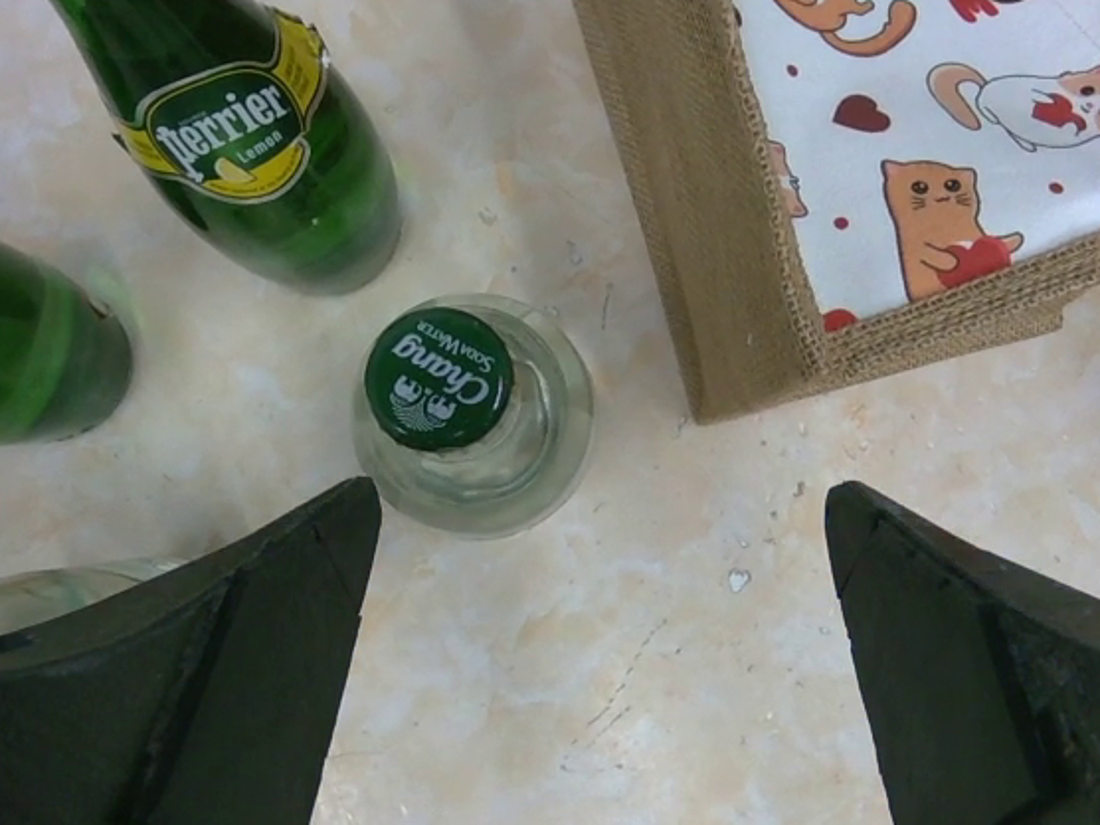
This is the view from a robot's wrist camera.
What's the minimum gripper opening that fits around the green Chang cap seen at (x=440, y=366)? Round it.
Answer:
around 3 centimeters
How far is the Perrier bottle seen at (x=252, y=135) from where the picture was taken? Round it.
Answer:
around 19 centimeters
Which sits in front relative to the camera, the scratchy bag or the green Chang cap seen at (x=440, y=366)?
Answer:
the green Chang cap
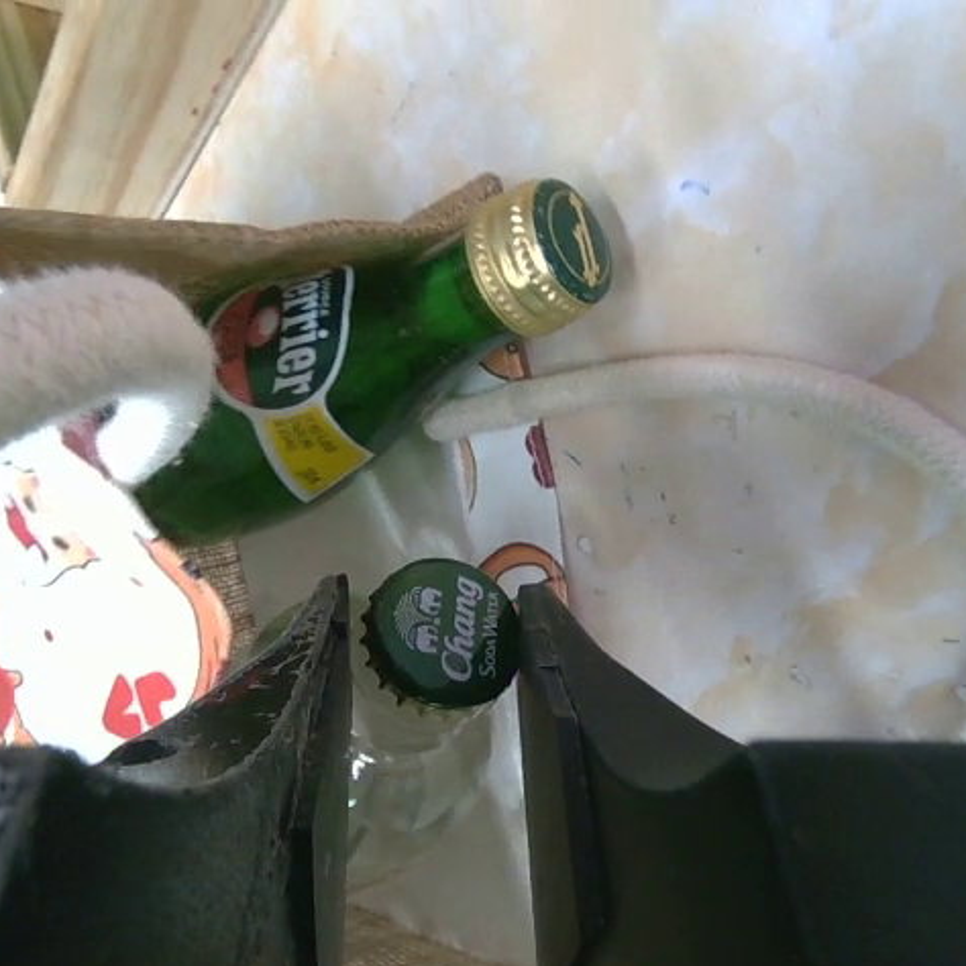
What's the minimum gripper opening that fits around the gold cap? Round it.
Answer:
around 3 centimeters
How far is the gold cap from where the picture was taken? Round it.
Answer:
around 14 centimeters
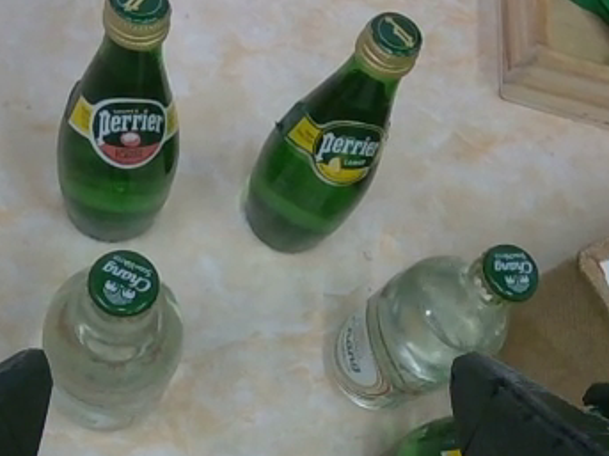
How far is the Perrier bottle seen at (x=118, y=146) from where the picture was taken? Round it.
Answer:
around 34 centimeters
